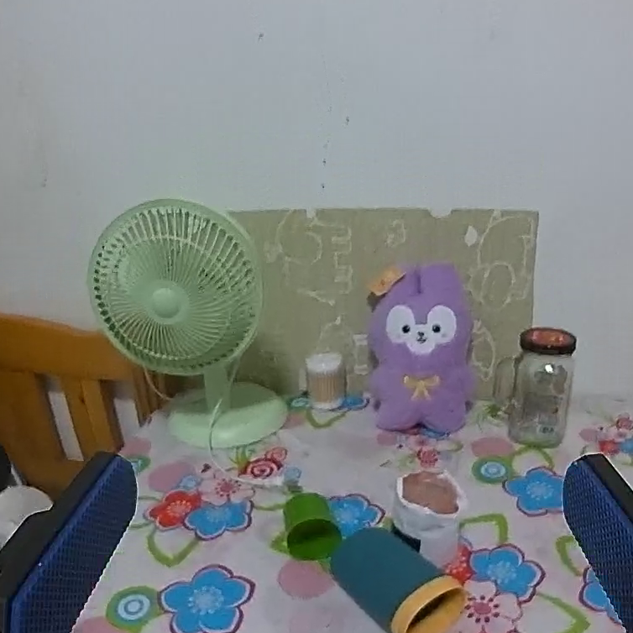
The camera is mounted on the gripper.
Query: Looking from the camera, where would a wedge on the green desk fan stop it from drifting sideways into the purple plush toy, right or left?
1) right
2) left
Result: 1)
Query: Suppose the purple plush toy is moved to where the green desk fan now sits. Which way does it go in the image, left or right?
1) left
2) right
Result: 1)
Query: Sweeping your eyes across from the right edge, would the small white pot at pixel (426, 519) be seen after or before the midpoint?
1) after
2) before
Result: 2)
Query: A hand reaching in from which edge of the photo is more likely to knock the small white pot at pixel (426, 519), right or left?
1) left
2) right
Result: 2)
